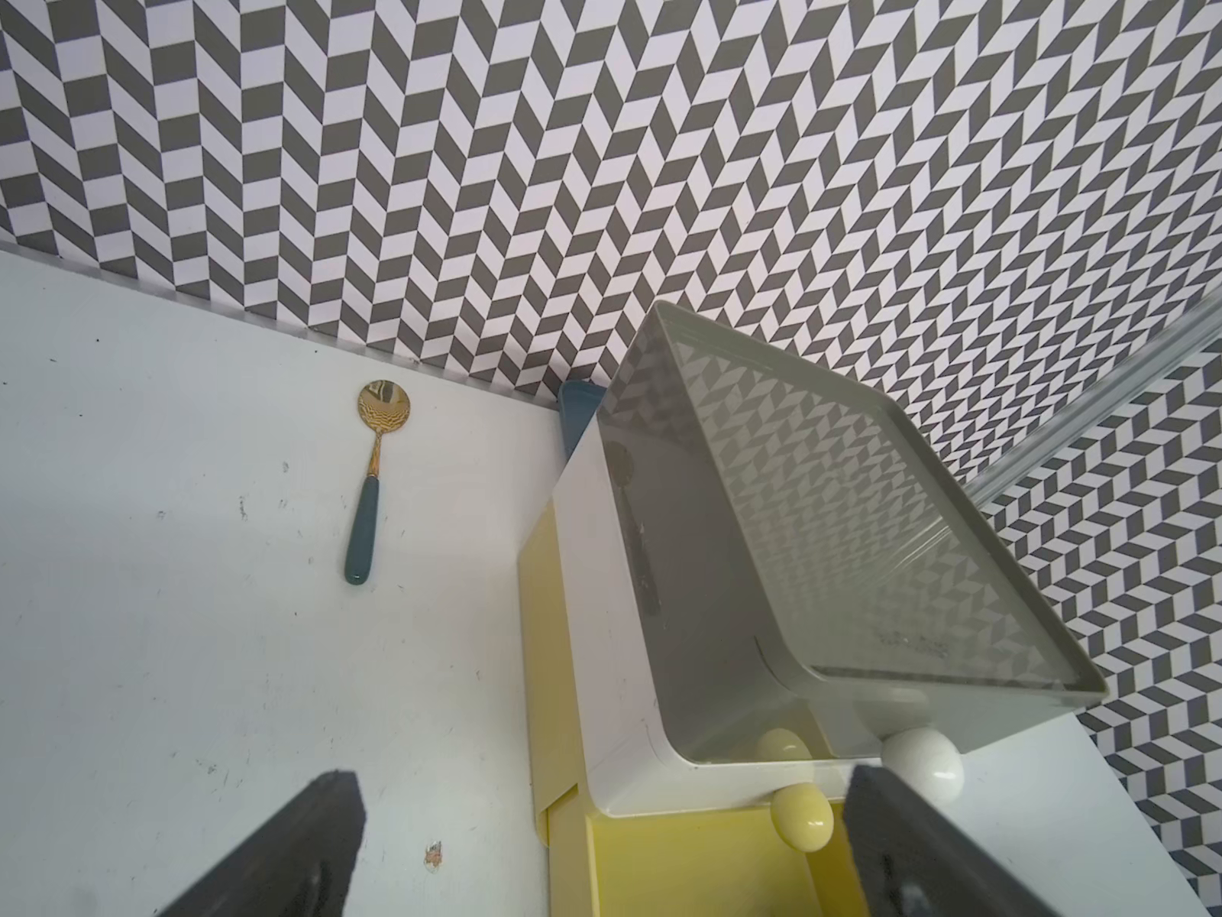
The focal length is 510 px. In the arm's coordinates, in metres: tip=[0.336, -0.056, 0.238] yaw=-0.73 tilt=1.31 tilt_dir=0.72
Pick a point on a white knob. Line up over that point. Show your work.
White knob: pixel (919, 753)
Where the gripper would land: below the picture
Offset right in the picture ~ 0.169 m
Offset up in the picture ~ 0.048 m
Picture right, in the arm's axes = (cos(yaw), sin(yaw)) = (cos(-0.73), sin(-0.73)) = (0.745, -0.667)
Picture up, in the arm's axes = (-sin(yaw), cos(yaw)) = (0.667, 0.745)
Move = offset right * picture right + offset up * picture up = 0.169 * (0.745, -0.667) + 0.048 * (0.667, 0.745) = (0.158, -0.077) m
Target = tip + move = (0.336, -0.056) + (0.158, -0.077) = (0.494, -0.133) m
Distance to move = sqrt(0.158**2 + (-0.077)**2) = 0.176 m
Lined up to begin with (within 0.02 m)? 0.176 >= 0.02, so no
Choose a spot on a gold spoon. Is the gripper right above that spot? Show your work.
Gold spoon: pixel (384, 406)
Where the gripper would land: below the picture
Offset right in the picture ~ -0.088 m
Offset up in the picture ~ 0.319 m
Picture right, in the arm's axes = (cos(yaw), sin(yaw)) = (cos(-0.73), sin(-0.73)) = (0.745, -0.667)
Picture up, in the arm's axes = (-sin(yaw), cos(yaw)) = (0.667, 0.745)
Move = offset right * picture right + offset up * picture up = -0.088 * (0.745, -0.667) + 0.319 * (0.667, 0.745) = (0.147, 0.296) m
Target = tip + move = (0.336, -0.056) + (0.147, 0.296) = (0.483, 0.240) m
Distance to move = sqrt(0.147**2 + 0.296**2) = 0.330 m
Lined up (within 0.02 m)? 0.330 >= 0.02, so no
